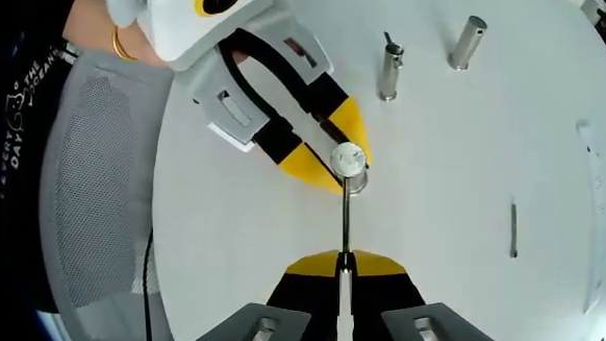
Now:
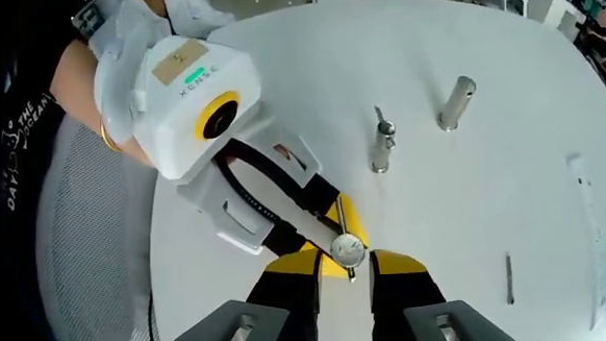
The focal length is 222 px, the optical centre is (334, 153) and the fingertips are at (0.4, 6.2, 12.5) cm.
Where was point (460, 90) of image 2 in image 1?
[471, 29]
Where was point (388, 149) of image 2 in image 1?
[396, 69]
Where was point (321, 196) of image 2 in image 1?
[326, 98]
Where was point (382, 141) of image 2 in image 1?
[390, 62]
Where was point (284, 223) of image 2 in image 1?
[281, 120]
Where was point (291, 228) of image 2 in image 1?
[287, 126]
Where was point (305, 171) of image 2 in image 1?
[313, 68]
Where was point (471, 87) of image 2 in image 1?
[481, 26]
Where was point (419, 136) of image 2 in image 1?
[428, 71]
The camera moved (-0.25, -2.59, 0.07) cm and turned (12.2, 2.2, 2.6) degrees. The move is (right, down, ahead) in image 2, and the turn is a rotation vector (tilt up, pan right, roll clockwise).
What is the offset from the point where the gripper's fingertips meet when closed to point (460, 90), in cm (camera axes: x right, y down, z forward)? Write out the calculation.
Same point in image 1: (471, 29)
Lens distortion: too large to triangulate
Depth ≈ 17.3 cm
Right of the camera ≈ 11.5 cm
Down from the camera ≈ -5.7 cm
Offset = (right, down, depth) − fingertips = (11.5, -5.7, 17.3) − (0.4, 6.2, 12.5) = (11.1, -11.9, 4.8) cm
Between the fingers? no
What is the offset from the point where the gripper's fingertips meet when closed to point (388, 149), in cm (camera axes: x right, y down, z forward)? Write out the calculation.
Same point in image 1: (396, 69)
Lens distortion: too large to triangulate
Depth ≈ 16.6 cm
Right of the camera ≈ 4.2 cm
Down from the camera ≈ -0.3 cm
Offset = (right, down, depth) − fingertips = (4.2, -0.3, 16.6) − (0.4, 6.2, 12.5) = (3.8, -6.5, 4.1) cm
Between the fingers? no
